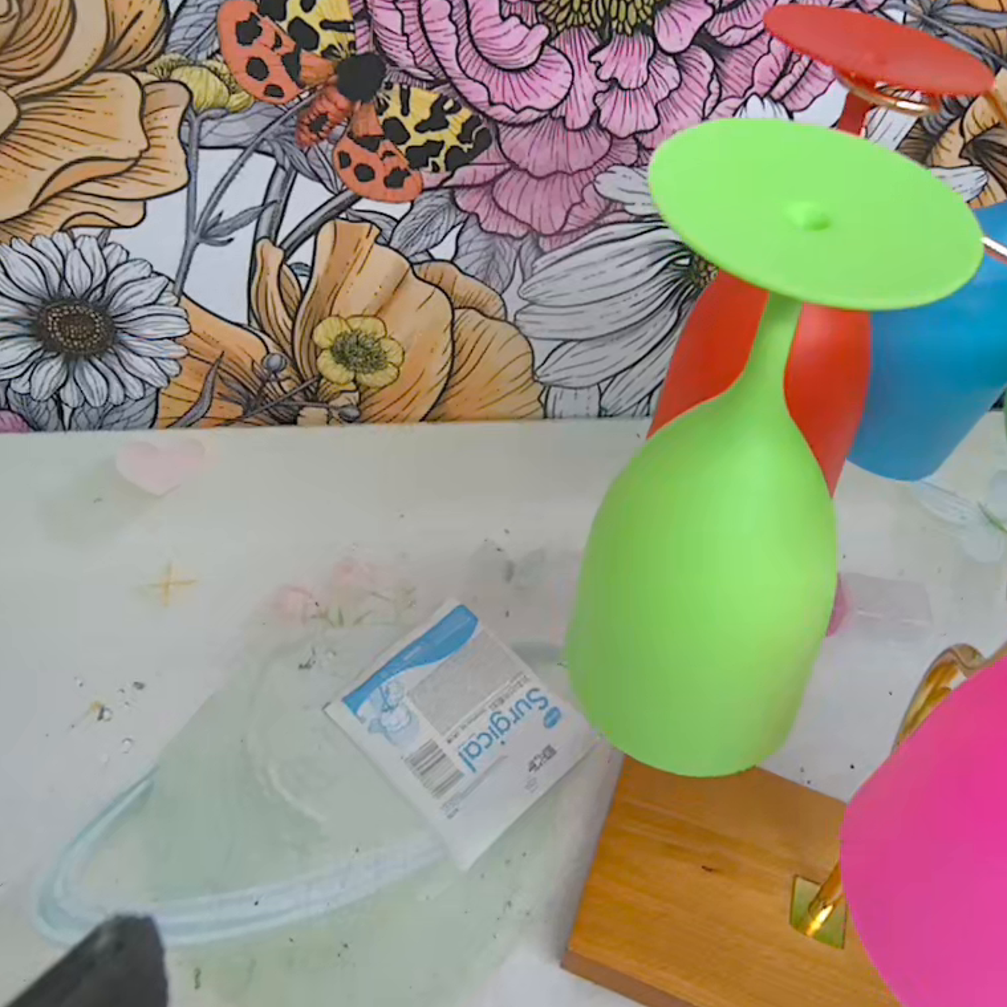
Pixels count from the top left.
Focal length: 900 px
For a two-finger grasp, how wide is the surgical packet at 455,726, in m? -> 0.109
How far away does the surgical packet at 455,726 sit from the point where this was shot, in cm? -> 46.9
